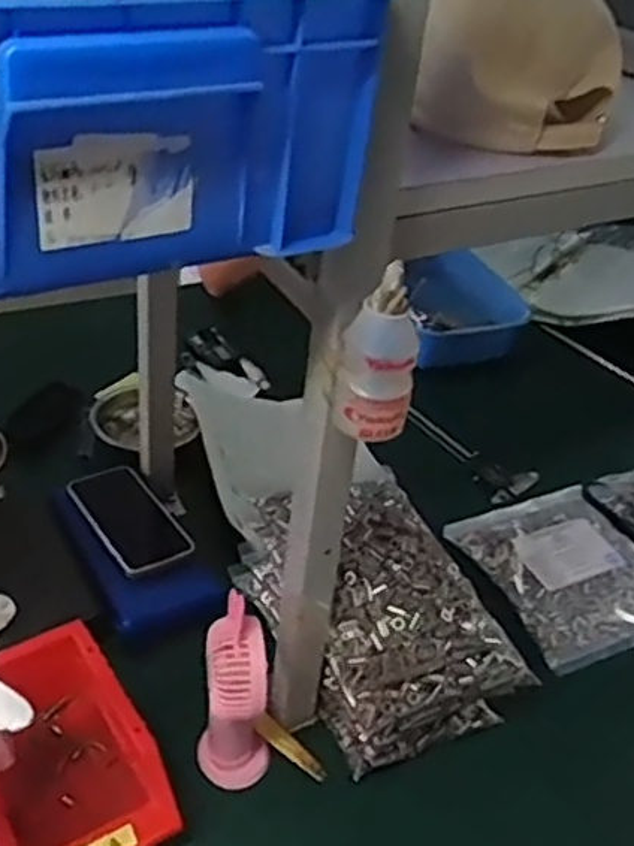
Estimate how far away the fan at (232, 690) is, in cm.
70.9
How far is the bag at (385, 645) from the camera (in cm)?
79.2
